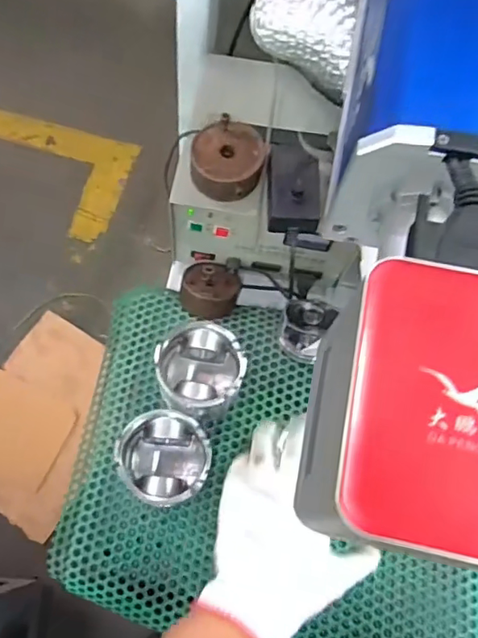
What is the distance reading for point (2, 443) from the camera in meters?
1.31

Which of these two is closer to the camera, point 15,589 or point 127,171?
point 15,589

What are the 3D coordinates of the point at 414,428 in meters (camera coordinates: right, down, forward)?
(0.068, 0.044, 0.220)

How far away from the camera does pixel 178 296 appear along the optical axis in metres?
0.67

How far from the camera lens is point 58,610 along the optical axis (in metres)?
1.16

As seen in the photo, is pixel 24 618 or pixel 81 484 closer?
pixel 81 484

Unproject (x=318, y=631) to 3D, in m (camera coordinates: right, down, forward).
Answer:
(0.081, 0.322, 0.550)

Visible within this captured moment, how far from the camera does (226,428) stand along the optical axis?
61.1cm

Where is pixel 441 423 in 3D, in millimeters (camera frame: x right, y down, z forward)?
(79, 42, 222)

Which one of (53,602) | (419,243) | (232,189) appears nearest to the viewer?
(419,243)

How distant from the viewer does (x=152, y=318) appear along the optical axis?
654mm

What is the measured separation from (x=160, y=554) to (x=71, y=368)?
0.88 metres

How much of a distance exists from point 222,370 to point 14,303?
1.27 m

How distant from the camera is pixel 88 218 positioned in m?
1.56

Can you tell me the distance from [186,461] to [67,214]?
4.289 feet

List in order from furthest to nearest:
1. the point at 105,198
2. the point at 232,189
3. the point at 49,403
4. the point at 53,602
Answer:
the point at 105,198 > the point at 49,403 > the point at 53,602 > the point at 232,189

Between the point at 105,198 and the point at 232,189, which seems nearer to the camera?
the point at 232,189

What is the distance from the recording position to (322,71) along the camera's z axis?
0.56m

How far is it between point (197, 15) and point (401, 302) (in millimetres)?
490

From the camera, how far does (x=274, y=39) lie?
0.61 metres

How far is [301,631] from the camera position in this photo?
0.55 meters

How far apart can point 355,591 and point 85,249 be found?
121.1cm

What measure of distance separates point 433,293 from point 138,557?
452 millimetres
